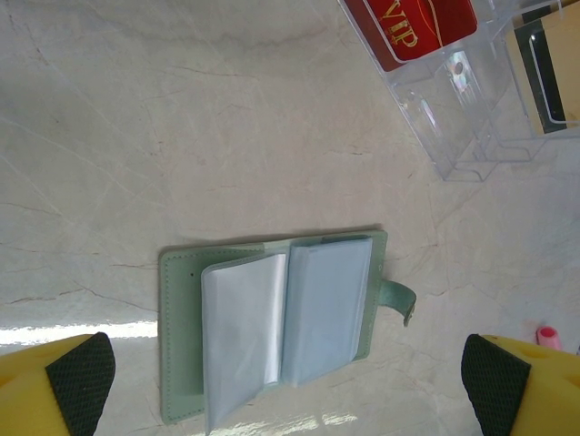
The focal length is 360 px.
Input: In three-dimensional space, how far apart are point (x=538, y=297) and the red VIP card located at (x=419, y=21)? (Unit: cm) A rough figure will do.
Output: My estimate is 41 cm.
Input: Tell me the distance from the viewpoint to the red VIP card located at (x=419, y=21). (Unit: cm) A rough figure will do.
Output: 19 cm or so.
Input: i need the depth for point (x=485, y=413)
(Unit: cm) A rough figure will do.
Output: It's roughly 8 cm from the lens.
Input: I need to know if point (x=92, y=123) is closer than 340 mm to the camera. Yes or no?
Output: Yes.
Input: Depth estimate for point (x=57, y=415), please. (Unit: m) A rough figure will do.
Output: Close to 0.07 m.
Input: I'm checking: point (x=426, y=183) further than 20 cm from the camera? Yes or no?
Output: Yes.
